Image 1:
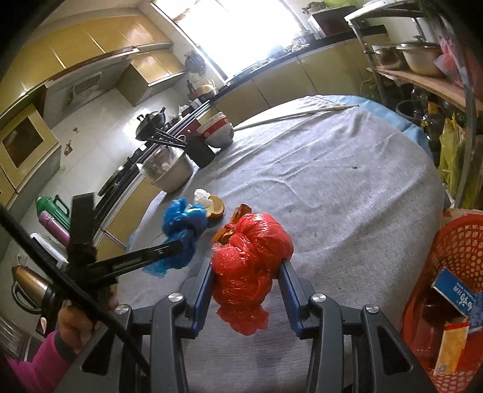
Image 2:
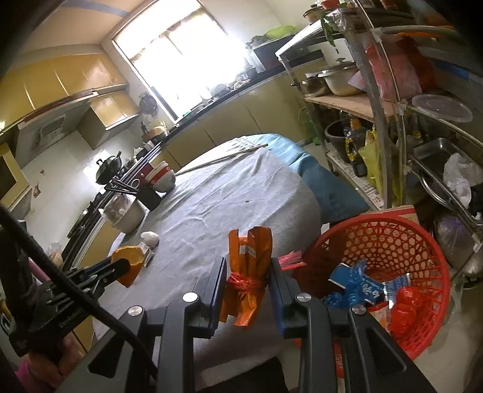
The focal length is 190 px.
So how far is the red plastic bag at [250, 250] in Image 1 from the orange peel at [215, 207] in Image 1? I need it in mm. The red plastic bag at [250, 250] in Image 1 and the orange peel at [215, 207] in Image 1 are 241 millimetres apart.
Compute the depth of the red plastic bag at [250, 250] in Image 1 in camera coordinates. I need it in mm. The z-distance from the camera to the red plastic bag at [250, 250] in Image 1 is 115 millimetres.
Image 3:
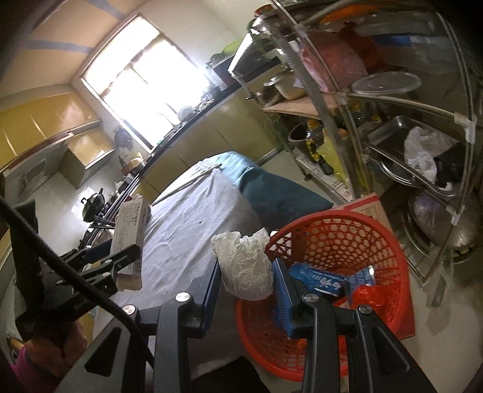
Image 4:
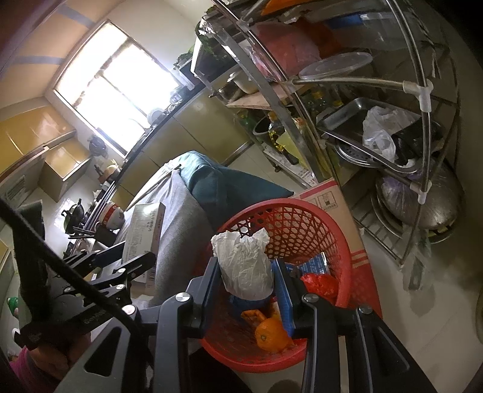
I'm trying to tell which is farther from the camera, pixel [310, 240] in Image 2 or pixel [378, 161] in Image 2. Between pixel [378, 161] in Image 2 and pixel [310, 240] in Image 2, the one that lies farther from the camera is pixel [378, 161] in Image 2.
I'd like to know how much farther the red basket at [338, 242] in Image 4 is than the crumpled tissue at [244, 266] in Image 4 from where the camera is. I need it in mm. Along the optical axis, the red basket at [338, 242] in Image 4 is offset behind the crumpled tissue at [244, 266] in Image 4 by 72 millimetres.
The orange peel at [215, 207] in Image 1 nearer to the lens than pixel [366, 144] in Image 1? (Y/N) N.
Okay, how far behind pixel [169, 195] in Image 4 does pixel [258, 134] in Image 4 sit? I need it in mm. With pixel [169, 195] in Image 4 set to zero depth, pixel [258, 134] in Image 4 sits at 454 millimetres.
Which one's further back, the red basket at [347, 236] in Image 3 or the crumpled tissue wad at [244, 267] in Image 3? Of the red basket at [347, 236] in Image 3 and the crumpled tissue wad at [244, 267] in Image 3, the camera is farther from the red basket.
